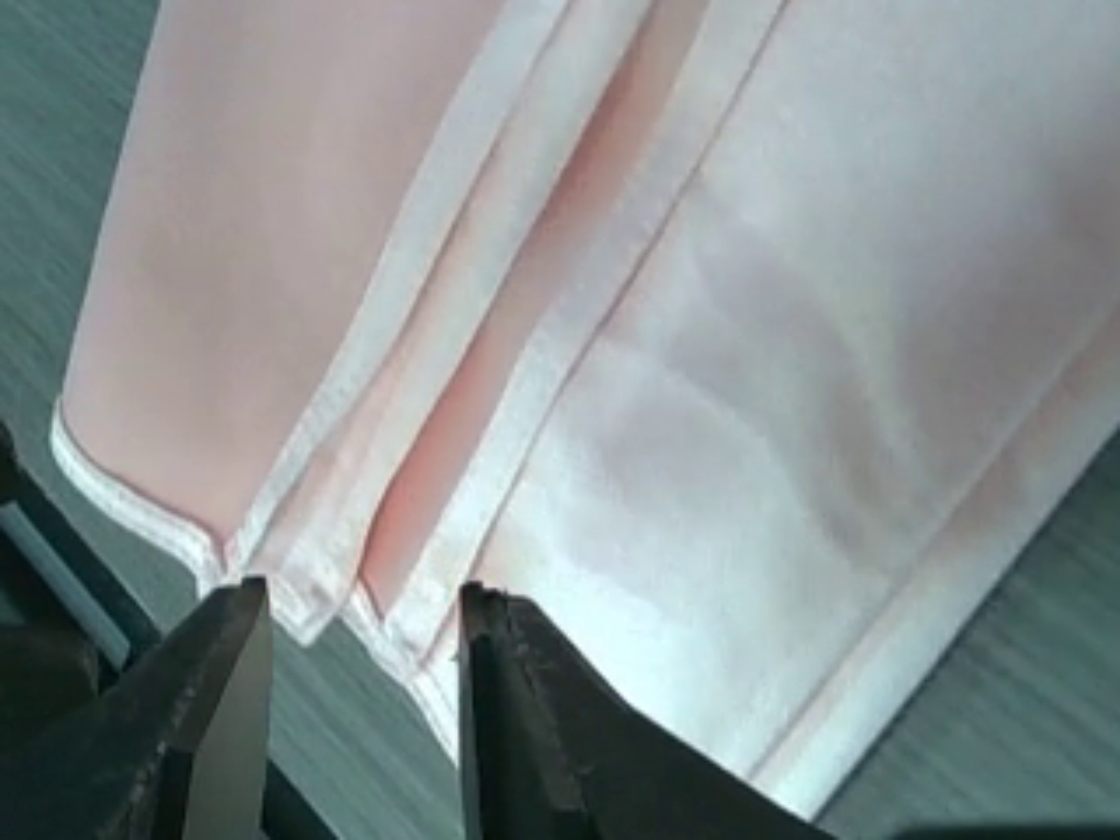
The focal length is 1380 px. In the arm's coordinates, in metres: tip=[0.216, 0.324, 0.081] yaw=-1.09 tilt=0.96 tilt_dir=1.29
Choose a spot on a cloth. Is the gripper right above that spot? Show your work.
Cloth: at (740, 68)
Going straight down, the gripper lands at: (678, 510)
Error right in the picture ≈ 0.002 m
Error up in the picture ≈ 0.059 m
Picture right, in the arm's axes = (cos(yaw), sin(yaw)) = (cos(-1.09), sin(-1.09)) = (0.462, -0.887)
Picture up, in the arm's axes = (-sin(yaw), cos(yaw)) = (0.887, 0.462)
Move = error right × picture right + error up × picture up = 0.002 × (0.462, -0.887) + 0.059 × (0.887, 0.462) = (0.053, 0.025) m
New position = tip + move = (0.216, 0.324) + (0.053, 0.025) = (0.269, 0.349) m
Length of the move = √(0.053² + 0.025²) = 0.059 m
Lined up (within 0.02 m)? 0.059 ≥ 0.02, so no
